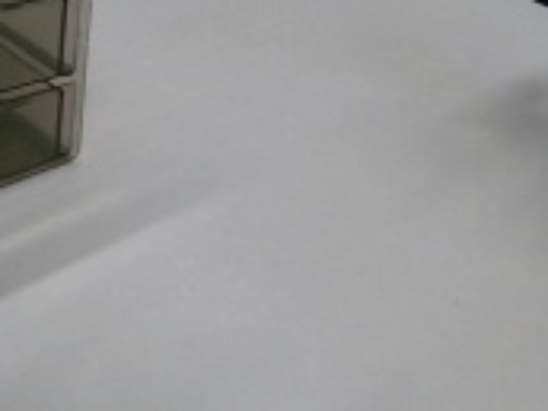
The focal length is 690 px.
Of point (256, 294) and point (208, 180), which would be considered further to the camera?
point (208, 180)

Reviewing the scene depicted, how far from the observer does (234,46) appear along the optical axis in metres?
0.384

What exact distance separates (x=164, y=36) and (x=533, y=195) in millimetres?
207

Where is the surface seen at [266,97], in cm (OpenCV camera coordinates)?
(-0.4, -5.4, 34.8)

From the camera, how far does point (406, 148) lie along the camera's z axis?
34.3 centimetres

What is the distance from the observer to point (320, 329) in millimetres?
231

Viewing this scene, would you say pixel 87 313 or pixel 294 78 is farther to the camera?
pixel 294 78

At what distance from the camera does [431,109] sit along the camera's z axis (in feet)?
1.260

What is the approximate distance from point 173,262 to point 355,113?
158 millimetres

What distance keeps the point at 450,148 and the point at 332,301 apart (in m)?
0.145

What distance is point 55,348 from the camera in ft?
0.653

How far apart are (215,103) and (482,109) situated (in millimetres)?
164

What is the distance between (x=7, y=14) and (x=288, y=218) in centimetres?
12.5

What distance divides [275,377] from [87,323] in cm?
6.0

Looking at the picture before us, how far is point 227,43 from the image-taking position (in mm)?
387

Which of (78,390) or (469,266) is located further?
(469,266)

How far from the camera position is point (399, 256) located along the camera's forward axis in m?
0.275

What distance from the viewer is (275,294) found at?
9.44 inches

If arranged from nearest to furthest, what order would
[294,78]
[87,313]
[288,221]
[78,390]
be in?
[78,390]
[87,313]
[288,221]
[294,78]

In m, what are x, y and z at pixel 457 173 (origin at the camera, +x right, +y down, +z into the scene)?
(0.089, -0.015, 0.337)

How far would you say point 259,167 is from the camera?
0.978ft

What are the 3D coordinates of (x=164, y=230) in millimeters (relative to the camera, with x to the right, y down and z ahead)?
(-40, 9, 251)

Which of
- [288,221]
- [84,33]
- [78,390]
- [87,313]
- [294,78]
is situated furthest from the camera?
[294,78]
